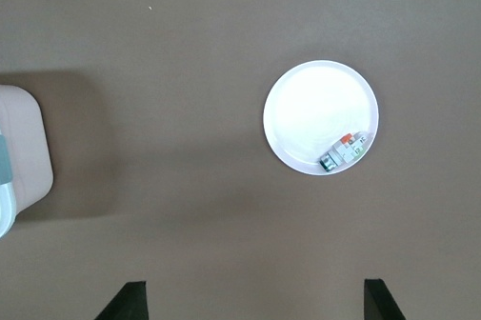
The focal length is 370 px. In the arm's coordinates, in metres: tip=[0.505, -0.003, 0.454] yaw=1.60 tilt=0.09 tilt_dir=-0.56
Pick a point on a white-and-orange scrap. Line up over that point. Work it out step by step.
White-and-orange scrap: pixel (345, 151)
Going straight down, the gripper lands at: (284, 137)
Offset right in the picture ~ 0.097 m
Offset up in the picture ~ -0.020 m
Picture right, in the arm's axes = (cos(yaw), sin(yaw)) = (cos(1.60), sin(1.60)) = (-0.029, 1.000)
Picture up, in the arm's axes = (-sin(yaw), cos(yaw)) = (-1.000, -0.029)
Move = offset right * picture right + offset up * picture up = 0.097 * (-0.029, 1.000) + (-0.020) * (-1.000, -0.029) = (0.017, 0.098) m
Goal = tip + move = (0.505, -0.003) + (0.017, 0.098) = (0.522, 0.095) m
Distance to move = sqrt(0.017**2 + 0.098**2) = 0.099 m
Lined up before the move (within 0.02 m)? 0.099 >= 0.02, so no
